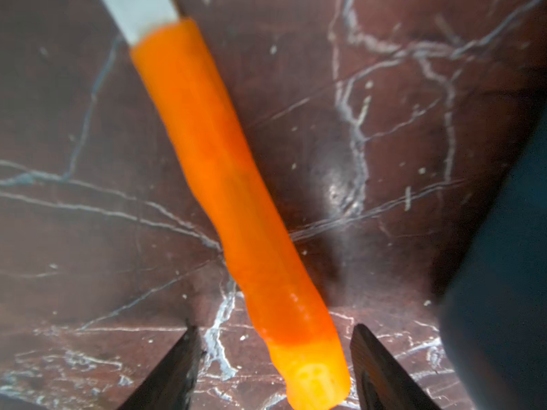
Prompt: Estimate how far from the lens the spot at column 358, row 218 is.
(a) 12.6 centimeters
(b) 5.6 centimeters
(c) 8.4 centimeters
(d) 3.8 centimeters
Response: (c) 8.4 centimeters

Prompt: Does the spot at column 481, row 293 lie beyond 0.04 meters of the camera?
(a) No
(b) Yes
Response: (b) Yes

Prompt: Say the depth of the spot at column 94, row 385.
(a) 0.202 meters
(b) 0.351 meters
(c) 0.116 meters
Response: (c) 0.116 meters

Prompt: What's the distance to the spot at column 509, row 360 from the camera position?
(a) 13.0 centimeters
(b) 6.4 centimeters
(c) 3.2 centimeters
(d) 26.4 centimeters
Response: (b) 6.4 centimeters

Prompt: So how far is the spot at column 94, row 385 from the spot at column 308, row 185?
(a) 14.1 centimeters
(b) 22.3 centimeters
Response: (a) 14.1 centimeters

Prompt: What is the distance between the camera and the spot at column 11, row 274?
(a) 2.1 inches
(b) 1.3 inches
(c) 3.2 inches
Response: (c) 3.2 inches

